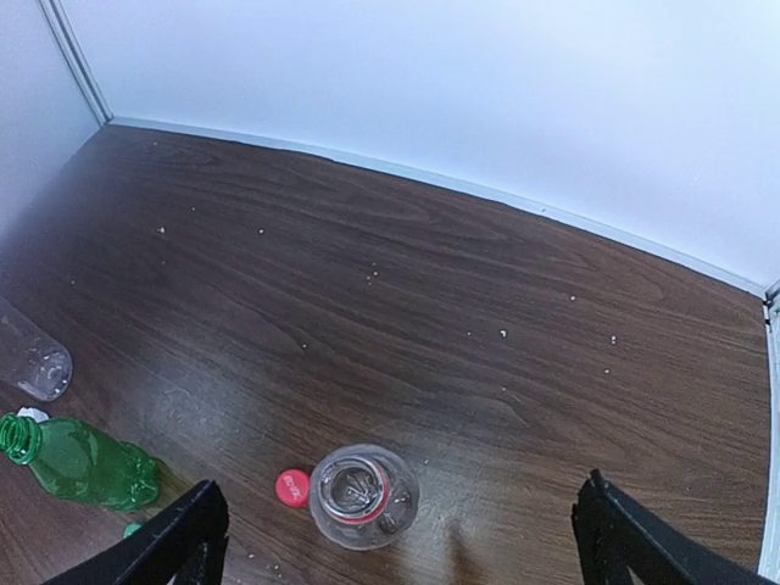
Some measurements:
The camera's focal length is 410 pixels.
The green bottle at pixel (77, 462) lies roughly 24.5 cm from the fingertips.
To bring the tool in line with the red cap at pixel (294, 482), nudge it left.
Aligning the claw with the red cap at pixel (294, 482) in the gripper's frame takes 8.1 cm to the left and 16.5 cm down.
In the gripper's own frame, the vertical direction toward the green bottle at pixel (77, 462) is down.
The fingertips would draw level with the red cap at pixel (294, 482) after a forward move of 14.4 cm.
